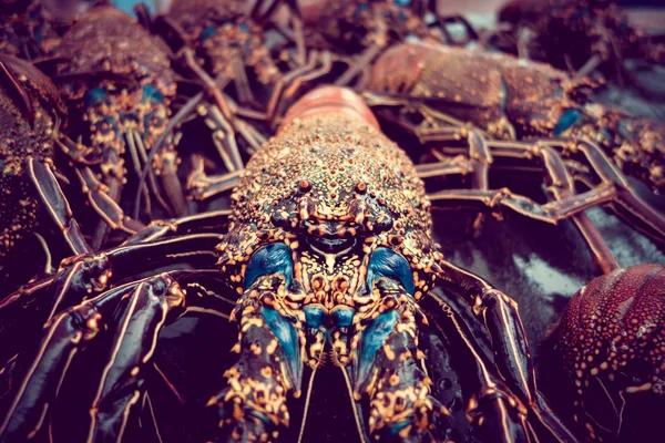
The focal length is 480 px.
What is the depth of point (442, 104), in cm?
43.7
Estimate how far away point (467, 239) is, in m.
0.363
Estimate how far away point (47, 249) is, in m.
0.282
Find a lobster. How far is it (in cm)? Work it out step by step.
Location: (119, 115)
Opposite edges: (103, 7), (134, 233)
Size in pixels = √((134 - 103)² + (233 - 7)²) = 228 px
True size ≈ 17.0 cm
Distance from the camera = focal length · true size / size in pixels = 480 · 17.0 / 228 = 35.8 cm
